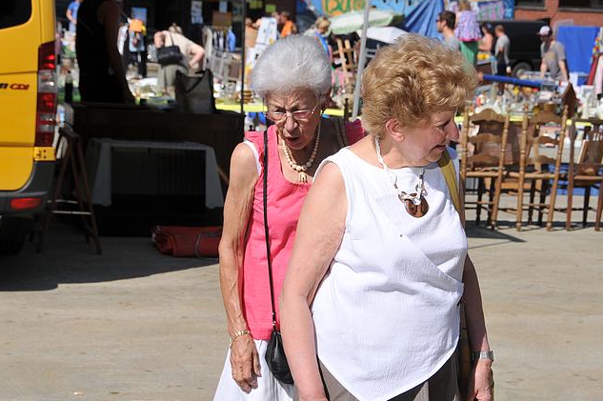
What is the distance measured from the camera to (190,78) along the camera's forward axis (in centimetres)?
1072

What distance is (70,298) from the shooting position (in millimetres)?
7449

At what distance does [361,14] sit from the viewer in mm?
27665

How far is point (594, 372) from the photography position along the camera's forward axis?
19.8 feet

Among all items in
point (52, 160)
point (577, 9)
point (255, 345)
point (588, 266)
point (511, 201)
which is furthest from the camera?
point (577, 9)

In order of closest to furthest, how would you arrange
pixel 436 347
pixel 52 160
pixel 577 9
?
pixel 436 347 < pixel 52 160 < pixel 577 9

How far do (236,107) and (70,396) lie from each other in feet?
25.1

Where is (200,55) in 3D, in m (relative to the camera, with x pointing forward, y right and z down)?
(15.10, -1.37, -1.96)

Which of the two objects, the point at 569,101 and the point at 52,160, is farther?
the point at 569,101

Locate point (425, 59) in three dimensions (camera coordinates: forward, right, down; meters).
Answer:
(2.66, 0.30, -0.34)

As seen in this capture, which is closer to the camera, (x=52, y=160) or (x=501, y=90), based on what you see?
(x=52, y=160)

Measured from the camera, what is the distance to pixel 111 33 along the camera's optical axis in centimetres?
1056

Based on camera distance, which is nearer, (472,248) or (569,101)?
(472,248)

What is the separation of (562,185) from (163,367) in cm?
730

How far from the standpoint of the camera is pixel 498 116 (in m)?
10.7

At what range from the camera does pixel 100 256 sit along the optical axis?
29.2 feet

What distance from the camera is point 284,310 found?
8.88 feet

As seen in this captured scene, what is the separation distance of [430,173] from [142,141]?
7.49 m

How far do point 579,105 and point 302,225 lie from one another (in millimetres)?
14527

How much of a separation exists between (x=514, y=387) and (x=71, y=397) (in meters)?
2.24

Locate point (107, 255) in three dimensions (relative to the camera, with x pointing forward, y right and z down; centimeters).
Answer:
(895, -156, 44)

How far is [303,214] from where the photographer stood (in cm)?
268

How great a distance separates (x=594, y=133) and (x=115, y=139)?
15.8 feet
